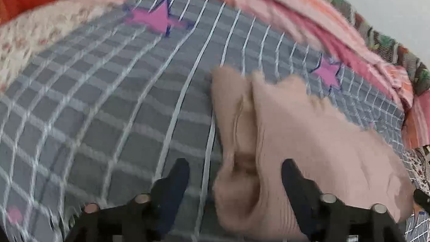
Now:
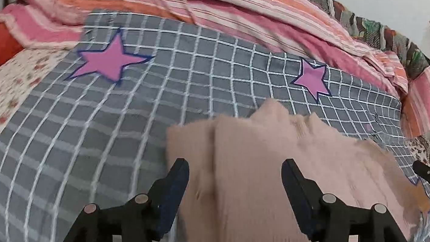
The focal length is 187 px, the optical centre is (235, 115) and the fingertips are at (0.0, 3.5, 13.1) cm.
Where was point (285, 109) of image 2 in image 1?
[304, 86]
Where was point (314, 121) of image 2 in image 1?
[327, 104]
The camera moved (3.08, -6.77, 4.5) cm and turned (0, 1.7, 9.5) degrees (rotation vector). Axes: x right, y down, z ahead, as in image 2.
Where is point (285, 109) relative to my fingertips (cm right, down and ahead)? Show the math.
In image 1: (304, 86)
Lens distortion: too large to triangulate
Depth by eye ≈ 30.0 cm
Right of the camera ≈ 8.1 cm
Down from the camera ≈ -0.8 cm
Offset = (right, down, depth) − fingertips = (8.1, -0.8, 30.0) − (0.0, 3.5, 13.1) = (8.1, -4.3, 16.9) cm
Between the fingers? no
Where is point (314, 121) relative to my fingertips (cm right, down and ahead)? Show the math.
In image 1: (327, 104)
Lens distortion: too large to triangulate
Depth by eye ≈ 33.0 cm
Right of the camera ≈ 14.7 cm
Down from the camera ≈ 1.3 cm
Offset = (right, down, depth) − fingertips = (14.7, 1.3, 33.0) − (0.0, 3.5, 13.1) = (14.7, -2.2, 19.9) cm
Between the fingers? no
